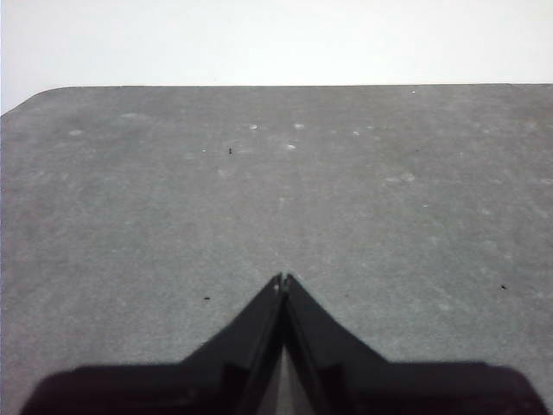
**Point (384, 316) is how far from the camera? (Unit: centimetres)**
That's 27.2cm.

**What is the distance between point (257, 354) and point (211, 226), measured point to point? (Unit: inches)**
That's roughly 11.1in.

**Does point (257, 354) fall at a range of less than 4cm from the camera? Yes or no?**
No

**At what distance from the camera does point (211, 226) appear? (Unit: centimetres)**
Roughly 35.9cm from the viewpoint.

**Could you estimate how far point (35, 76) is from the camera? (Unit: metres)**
Point (35, 76) sits about 0.693m away.

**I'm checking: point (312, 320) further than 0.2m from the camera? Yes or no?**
No

